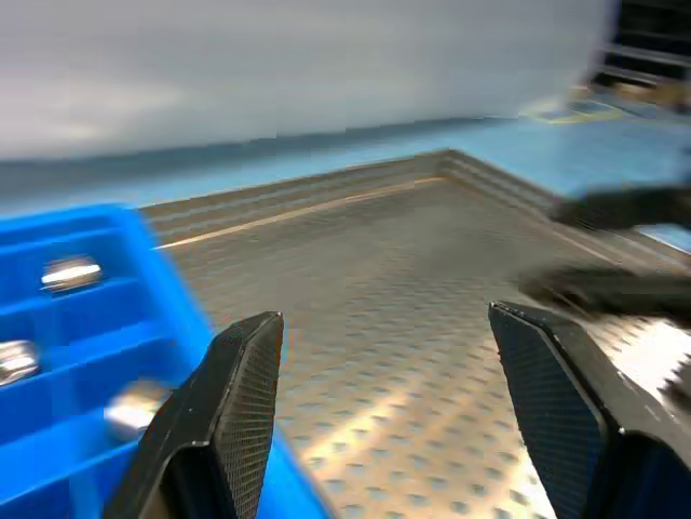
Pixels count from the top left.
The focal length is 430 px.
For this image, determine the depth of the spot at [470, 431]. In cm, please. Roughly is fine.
Roughly 27 cm.
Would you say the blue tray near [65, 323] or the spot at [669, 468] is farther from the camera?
The blue tray near [65, 323] is further away.
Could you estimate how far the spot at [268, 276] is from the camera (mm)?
About 388 mm from the camera.
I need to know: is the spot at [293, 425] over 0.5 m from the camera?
no
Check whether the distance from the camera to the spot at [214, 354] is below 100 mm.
yes
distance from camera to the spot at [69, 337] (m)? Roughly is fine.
0.25 m, roughly.
